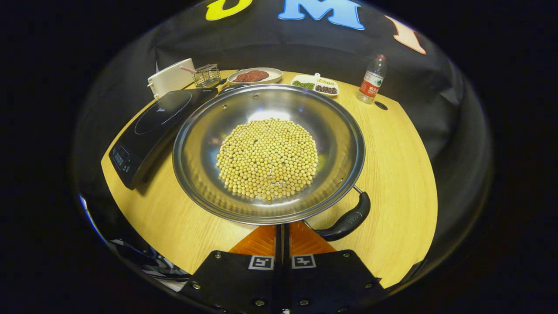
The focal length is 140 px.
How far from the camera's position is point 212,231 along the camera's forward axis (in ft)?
0.51

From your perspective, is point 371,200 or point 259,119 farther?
point 259,119

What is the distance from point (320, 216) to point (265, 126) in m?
0.18

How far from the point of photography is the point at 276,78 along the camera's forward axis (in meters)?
0.39

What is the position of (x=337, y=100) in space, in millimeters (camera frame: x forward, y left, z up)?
(362, -174, 206)

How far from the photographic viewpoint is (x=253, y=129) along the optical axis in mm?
231

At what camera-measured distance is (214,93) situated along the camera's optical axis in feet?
1.02

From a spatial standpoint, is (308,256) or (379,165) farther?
(379,165)

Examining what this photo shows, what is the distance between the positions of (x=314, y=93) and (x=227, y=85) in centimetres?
36.9

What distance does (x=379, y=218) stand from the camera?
15.9 centimetres

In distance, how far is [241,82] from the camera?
15.85 inches

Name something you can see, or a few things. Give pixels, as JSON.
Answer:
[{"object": "bench", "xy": [401, 174]}, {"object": "white toaster", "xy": [170, 77]}, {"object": "pot handle", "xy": [348, 218]}, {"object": "water bottle", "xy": [371, 80]}, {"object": "wire basket", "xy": [206, 75]}, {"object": "induction cooktop", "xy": [150, 126]}]

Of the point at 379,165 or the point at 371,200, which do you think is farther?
the point at 379,165

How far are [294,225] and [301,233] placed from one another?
14 millimetres

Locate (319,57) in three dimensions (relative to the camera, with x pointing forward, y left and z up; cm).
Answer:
(40.4, -15.9, 47.0)

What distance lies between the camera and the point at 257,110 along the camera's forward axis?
0.781 ft

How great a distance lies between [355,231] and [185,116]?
1.317 feet

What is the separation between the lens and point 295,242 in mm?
89
